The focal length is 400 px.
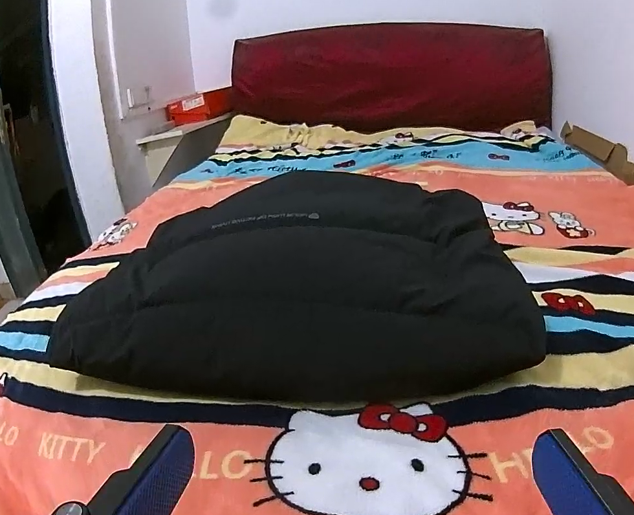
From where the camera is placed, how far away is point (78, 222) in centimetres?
157.0

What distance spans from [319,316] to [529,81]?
5.659ft

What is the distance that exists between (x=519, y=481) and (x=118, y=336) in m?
0.365

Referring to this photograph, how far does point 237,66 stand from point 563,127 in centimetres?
150.1

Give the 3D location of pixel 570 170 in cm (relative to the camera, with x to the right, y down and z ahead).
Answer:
(76.4, -29.7, 103.1)

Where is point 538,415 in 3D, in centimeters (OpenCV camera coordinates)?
(17.6, 12.3, 26.4)

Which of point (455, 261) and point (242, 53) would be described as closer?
point (455, 261)

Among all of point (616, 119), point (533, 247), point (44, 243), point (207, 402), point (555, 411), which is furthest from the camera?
point (44, 243)

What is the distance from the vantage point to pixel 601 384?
0.994 feet

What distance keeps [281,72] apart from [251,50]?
20.8 cm

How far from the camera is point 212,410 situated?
33.5 cm

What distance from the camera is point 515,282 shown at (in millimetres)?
332

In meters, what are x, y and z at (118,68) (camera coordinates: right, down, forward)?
(-0.824, -0.796, 1.364)

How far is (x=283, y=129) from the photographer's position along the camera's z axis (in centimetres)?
173.0

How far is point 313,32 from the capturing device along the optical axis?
1635 mm

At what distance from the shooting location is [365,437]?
0.926 ft

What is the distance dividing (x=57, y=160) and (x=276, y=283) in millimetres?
1638

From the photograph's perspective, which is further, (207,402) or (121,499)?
(207,402)

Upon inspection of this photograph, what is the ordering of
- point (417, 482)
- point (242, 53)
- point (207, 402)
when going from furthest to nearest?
point (242, 53) → point (207, 402) → point (417, 482)

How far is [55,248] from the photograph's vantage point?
5.286ft

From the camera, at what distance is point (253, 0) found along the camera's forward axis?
1.702m

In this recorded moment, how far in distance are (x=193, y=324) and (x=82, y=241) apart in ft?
5.301

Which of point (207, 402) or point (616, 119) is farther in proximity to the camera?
point (616, 119)
